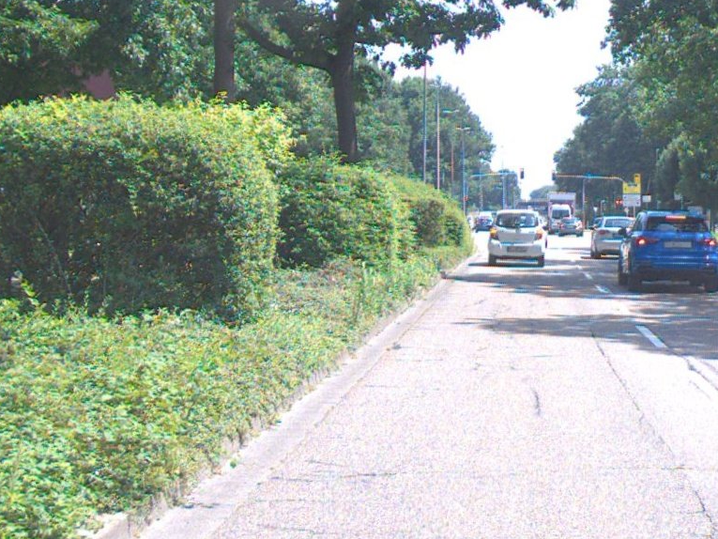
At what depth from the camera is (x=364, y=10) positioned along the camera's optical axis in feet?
105

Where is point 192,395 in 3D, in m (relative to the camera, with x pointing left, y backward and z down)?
(0.94, -8.87, 0.68)

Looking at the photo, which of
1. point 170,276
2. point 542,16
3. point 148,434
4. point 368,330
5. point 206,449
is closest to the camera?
point 148,434

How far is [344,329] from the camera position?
1640cm

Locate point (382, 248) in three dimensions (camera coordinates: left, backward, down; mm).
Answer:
(-437, -27681, -364)

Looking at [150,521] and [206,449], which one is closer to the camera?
[150,521]

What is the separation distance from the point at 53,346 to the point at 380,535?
3.76m

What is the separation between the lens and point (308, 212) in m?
26.7

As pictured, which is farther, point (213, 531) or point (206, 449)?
point (206, 449)

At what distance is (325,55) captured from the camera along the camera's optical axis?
3290 centimetres

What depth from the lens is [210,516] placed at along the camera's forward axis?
25.5ft

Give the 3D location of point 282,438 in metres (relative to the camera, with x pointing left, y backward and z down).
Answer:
(0.51, -10.48, 1.09)

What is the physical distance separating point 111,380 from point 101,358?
1.46 metres

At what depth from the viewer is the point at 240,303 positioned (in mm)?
13151

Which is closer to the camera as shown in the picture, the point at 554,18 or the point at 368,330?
the point at 368,330

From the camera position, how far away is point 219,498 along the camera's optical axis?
27.2ft

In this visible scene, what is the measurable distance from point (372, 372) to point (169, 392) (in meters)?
5.83

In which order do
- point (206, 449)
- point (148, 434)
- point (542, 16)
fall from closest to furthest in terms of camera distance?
point (148, 434) < point (206, 449) < point (542, 16)

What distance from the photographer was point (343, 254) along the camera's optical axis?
88.6 ft

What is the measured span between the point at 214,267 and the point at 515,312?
10.9m

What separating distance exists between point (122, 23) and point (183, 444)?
39055 millimetres

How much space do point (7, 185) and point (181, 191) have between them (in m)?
1.39

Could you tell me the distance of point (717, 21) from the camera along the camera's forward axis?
33543mm
